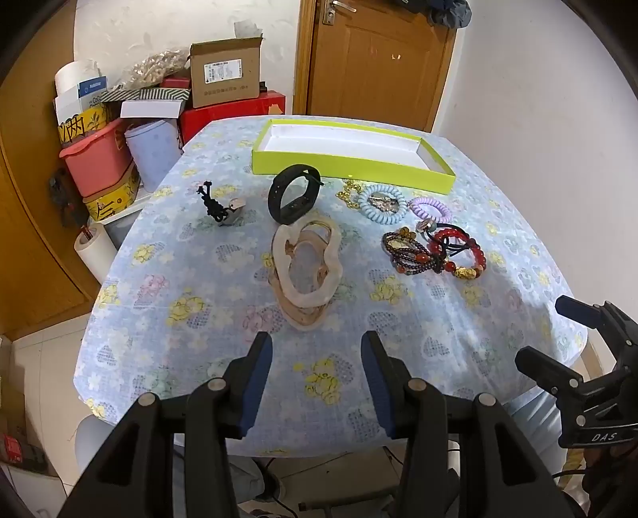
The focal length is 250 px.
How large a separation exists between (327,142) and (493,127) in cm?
123.4

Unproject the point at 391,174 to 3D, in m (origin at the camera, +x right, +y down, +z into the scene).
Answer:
(0.098, -0.128, 0.289)

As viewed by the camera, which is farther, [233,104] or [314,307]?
[233,104]

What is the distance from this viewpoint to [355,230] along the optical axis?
23.2 centimetres

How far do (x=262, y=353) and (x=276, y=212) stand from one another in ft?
0.474

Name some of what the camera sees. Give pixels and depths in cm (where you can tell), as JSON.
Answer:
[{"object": "lime-green tray", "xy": [351, 165], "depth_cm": 28.1}, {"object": "black wristband", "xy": [293, 193], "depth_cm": 26.5}, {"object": "floral tablecloth", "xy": [199, 279], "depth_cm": 18.3}, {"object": "purple coil tie", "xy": [432, 208]}, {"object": "pink bin", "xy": [98, 159]}, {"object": "wooden door", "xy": [375, 60]}]

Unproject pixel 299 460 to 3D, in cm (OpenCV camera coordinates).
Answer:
(-3.9, 45.5, 46.9)

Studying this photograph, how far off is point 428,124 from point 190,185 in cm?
152.0

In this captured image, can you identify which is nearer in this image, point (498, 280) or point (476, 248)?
point (498, 280)

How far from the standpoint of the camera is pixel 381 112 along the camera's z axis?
1061 mm

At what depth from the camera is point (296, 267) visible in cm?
19.9

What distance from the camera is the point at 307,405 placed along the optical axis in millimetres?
131

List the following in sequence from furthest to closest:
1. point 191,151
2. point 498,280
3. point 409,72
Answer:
point 409,72
point 191,151
point 498,280

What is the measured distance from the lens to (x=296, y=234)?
0.583 ft

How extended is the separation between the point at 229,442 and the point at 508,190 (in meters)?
1.507

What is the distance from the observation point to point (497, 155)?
0.953m

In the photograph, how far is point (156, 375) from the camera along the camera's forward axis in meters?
0.129

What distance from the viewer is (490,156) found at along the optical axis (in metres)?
1.005
